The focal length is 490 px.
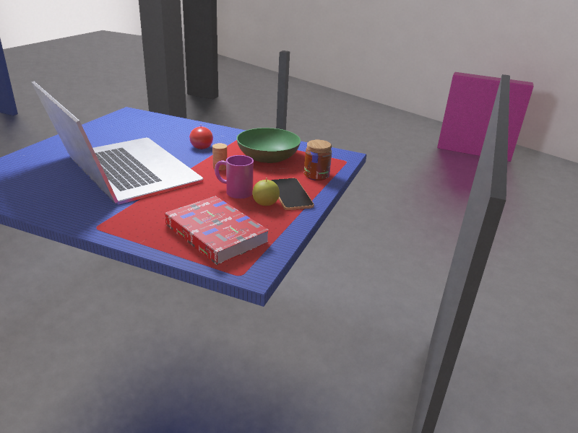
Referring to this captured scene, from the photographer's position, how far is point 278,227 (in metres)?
1.11

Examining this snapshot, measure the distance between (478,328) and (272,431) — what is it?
2.922 feet

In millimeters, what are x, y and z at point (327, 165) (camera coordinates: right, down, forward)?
(105, -138, 1314)

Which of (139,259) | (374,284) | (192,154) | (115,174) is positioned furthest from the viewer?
(374,284)

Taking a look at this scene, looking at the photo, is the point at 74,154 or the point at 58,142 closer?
the point at 74,154

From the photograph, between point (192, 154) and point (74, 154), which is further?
point (192, 154)

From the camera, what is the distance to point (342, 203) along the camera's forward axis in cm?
263.3

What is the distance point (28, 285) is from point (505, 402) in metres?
1.77

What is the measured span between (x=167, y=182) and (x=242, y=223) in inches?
12.05

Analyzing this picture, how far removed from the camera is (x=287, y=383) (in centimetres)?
154.8

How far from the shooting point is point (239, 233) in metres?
1.02

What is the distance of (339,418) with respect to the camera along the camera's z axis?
56.94 inches

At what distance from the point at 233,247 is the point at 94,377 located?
86.4 centimetres

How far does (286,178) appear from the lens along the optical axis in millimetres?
1314

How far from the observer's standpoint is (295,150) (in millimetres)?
1391

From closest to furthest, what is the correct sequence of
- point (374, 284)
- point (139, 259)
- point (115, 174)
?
point (139, 259) → point (115, 174) → point (374, 284)

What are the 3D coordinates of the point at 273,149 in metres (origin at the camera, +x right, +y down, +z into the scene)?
(-0.048, -0.208, 1.495)

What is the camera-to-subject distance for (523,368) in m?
1.66

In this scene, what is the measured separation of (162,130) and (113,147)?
0.707 feet

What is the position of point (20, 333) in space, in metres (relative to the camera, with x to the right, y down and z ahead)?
(-0.926, 0.405, 1.674)

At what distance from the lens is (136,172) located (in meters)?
1.29

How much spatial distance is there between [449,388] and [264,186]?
0.94m

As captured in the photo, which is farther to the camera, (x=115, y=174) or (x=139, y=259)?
(x=115, y=174)
